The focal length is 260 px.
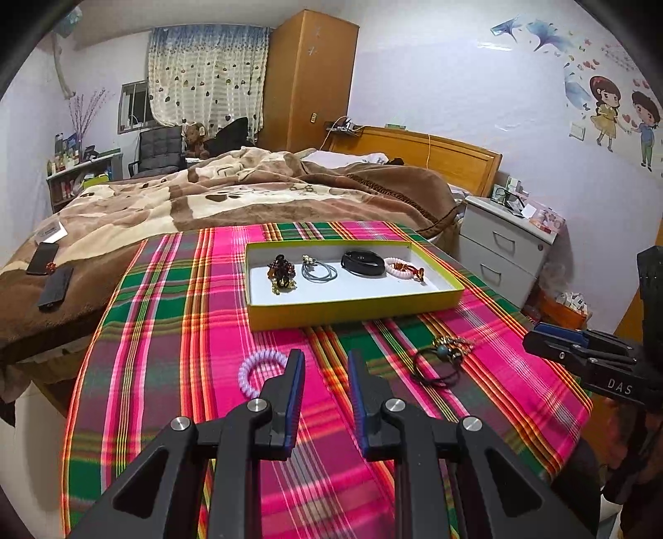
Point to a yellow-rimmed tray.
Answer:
(356,309)

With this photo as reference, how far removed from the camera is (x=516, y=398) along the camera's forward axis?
202 millimetres

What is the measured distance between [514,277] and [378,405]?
1.006 meters

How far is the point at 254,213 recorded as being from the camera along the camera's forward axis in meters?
0.725

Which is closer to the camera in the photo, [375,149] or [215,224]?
[215,224]

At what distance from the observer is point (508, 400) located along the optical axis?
0.200 m

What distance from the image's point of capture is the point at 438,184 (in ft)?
3.015

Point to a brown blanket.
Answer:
[249, 187]

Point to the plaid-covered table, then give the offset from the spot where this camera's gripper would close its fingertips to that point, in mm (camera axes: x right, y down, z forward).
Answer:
(166, 332), offset (-173, 10, 99)

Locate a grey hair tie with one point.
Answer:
[318, 272]

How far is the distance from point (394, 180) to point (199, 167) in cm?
106.4

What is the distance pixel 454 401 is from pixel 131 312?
0.365m

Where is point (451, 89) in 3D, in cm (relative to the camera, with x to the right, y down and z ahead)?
(77.9, -126.9, 109.9)

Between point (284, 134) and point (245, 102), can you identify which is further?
point (245, 102)

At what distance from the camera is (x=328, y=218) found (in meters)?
0.767

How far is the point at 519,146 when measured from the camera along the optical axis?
2.983 feet

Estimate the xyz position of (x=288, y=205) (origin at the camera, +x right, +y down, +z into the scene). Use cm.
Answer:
(-13.2, -27.9, 80.1)

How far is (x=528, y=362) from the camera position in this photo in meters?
0.249

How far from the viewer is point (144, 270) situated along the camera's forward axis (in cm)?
31.3

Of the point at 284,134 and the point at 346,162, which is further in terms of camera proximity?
the point at 284,134

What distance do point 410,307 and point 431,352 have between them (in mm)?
64

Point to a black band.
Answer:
(363,263)

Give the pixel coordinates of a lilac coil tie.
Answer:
[259, 371]
